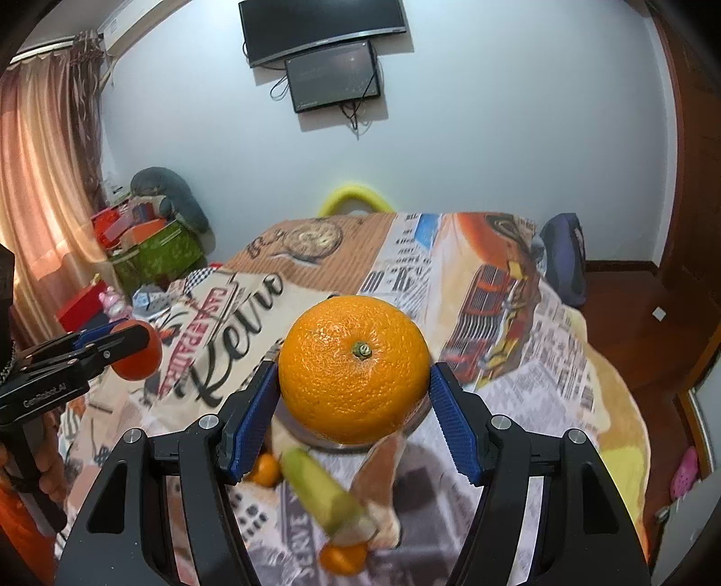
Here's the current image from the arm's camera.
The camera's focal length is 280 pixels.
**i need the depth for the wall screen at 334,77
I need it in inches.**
35.4 inches

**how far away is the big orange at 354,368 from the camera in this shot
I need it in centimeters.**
9.6 centimeters

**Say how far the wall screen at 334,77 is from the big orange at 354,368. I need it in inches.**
49.1 inches

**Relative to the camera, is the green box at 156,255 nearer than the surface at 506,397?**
no

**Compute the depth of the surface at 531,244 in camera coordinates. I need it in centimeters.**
55.3 centimeters

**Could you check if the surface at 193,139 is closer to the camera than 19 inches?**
no

